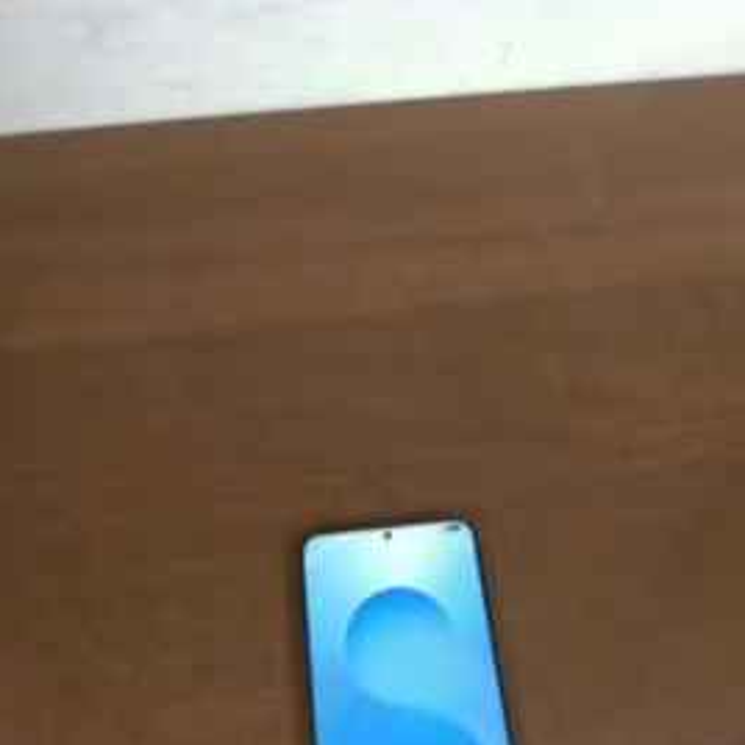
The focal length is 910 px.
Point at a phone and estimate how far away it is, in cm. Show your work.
Location: (401, 649)
Edges: (313, 693), (499, 679)
Size in pixels = √((499 − 313)² + (693 − 679)²) = 187 px
Real size ≈ 7.3 cm
Distance = focal length × real size ÷ size in pixels = 910 × 7.3 ÷ 187 = 35.5 cm
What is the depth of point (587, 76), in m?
0.545
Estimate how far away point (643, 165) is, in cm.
51.5
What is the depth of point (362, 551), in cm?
38.2
